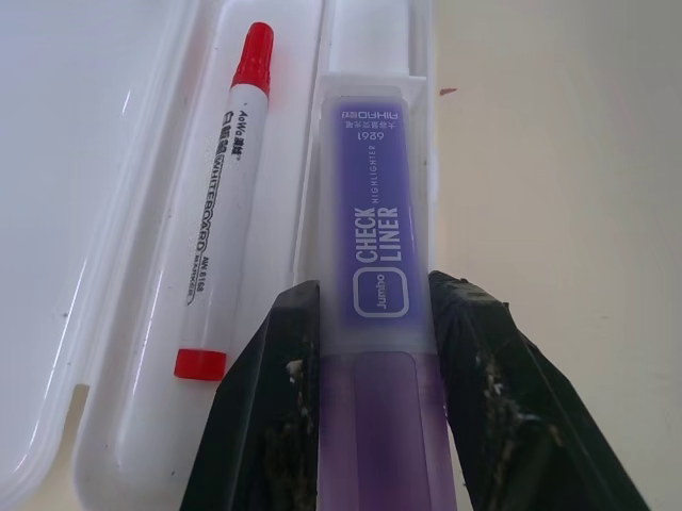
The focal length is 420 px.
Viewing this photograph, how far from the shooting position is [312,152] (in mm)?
144

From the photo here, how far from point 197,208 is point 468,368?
0.333 feet

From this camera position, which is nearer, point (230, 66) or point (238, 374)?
point (238, 374)

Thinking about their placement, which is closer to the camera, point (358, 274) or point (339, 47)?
point (358, 274)

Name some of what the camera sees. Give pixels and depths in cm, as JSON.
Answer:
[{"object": "purple highlighter", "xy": [376, 246], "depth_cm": 9.1}, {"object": "red marker", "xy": [224, 202], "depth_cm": 12.7}]

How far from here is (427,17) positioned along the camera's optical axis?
0.17 meters

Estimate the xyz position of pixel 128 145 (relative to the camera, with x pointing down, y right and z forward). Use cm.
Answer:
(-3.7, -6.9, 13.6)

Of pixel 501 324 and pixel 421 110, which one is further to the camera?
pixel 421 110

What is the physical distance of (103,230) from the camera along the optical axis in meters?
0.13

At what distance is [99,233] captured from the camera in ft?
0.41

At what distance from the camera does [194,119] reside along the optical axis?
14.9cm

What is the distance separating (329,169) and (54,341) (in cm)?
8.8

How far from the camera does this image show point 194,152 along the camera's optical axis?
14.4cm

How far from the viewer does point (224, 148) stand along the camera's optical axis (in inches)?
5.24

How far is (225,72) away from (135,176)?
0.173 ft

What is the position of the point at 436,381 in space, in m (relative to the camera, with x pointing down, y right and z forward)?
(0.024, 0.019, 0.082)

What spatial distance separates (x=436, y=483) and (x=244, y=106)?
121mm

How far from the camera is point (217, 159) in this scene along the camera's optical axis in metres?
0.13
